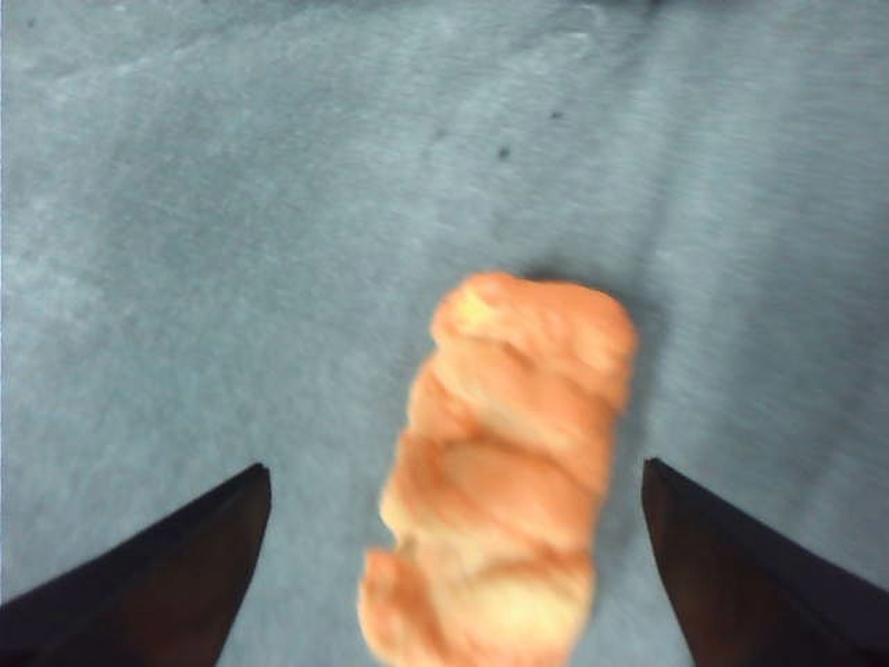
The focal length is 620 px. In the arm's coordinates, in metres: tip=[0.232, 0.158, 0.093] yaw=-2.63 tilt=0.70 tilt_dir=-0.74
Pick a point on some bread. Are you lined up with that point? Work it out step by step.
Bread: pixel (500, 480)
Going straight down, the gripper lands at: (489, 488)
Offset right in the image ≈ 0.002 m
Offset up in the image ≈ 0.002 m
Image right, in the arm's axes = (cos(yaw), sin(yaw)) = (cos(-2.63), sin(-2.63)) = (-0.872, -0.490)
Image up, in the arm's axes = (-sin(yaw), cos(yaw)) = (0.490, -0.872)
Move = offset right × image right + offset up × image up = 0.002 × (-0.872, -0.490) + 0.002 × (0.490, -0.872) = (-0.001, -0.003) m
Target = tip + move = (0.232, 0.158) + (-0.001, -0.003) = (0.231, 0.155) m
Length of the move = √((-0.001)² + (-0.003)²) = 0.003 m
Lined up (within 0.02 m)? 0.003 < 0.02, so yes
